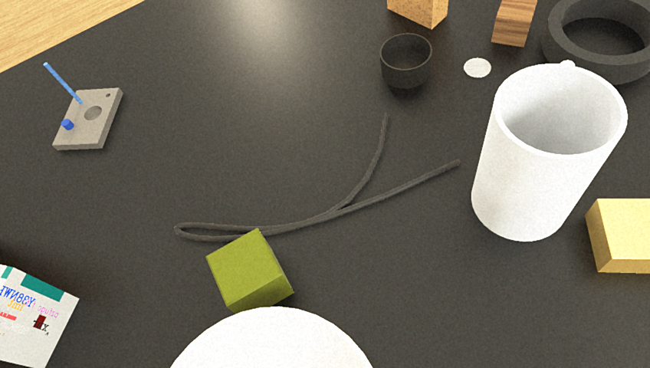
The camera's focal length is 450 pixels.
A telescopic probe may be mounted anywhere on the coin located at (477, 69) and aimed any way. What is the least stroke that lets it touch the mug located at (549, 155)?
8.2 cm.
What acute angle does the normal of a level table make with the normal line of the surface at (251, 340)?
57°.
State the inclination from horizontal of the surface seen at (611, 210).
0°.
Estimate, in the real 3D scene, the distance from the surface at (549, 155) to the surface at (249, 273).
20.1 cm.
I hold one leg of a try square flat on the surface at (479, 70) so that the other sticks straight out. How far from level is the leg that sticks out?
90°.
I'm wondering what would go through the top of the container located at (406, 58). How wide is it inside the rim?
4.5 cm.
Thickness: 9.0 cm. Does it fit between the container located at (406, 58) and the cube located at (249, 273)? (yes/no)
Yes.
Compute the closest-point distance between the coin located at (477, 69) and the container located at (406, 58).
3.1 cm.
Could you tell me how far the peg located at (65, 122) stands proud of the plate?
0.7 cm.
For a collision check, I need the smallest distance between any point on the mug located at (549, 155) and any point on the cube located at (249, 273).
15.3 cm.
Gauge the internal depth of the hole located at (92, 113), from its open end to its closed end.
0.6 cm.
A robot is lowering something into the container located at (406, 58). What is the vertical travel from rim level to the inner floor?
2.0 cm.
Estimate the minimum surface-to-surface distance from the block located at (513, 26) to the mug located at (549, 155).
9.9 cm.
